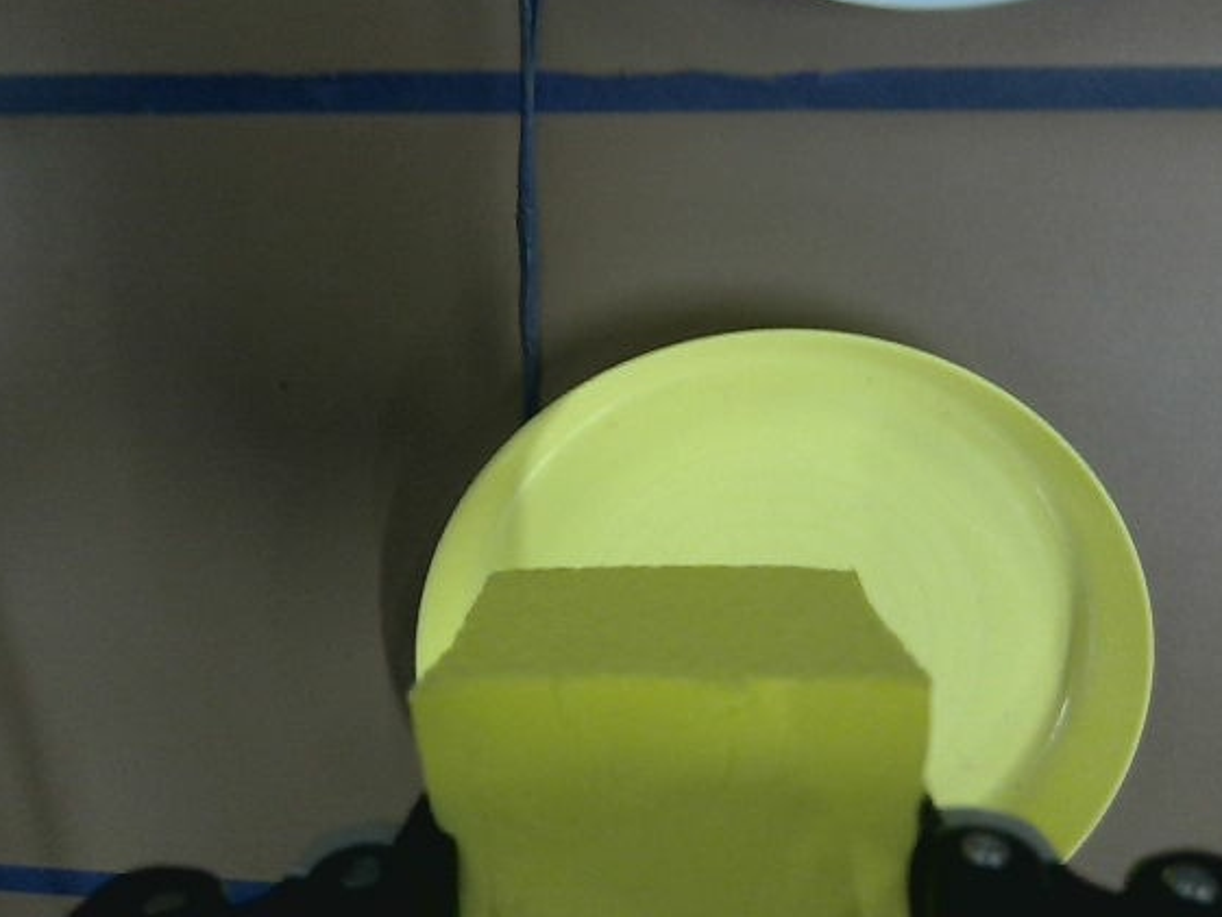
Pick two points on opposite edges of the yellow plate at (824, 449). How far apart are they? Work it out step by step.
Real size ≈ 16.9 cm
Opposite edges: (493, 461), (1151, 648)
Apparent size = √((1151 − 493)² + (648 − 461)²) = 684 px
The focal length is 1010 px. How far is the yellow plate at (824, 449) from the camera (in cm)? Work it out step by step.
Depth = focal length × real size ÷ apparent size = 1010 × 16.9 ÷ 684 = 25.0 cm
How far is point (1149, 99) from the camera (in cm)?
23.2
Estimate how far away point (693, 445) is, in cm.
25.4
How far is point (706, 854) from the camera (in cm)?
11.5
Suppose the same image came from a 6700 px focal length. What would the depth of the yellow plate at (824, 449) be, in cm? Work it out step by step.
Depth = focal length × real size ÷ apparent size = 6700 × 16.9 ÷ 684 = 165.5 cm
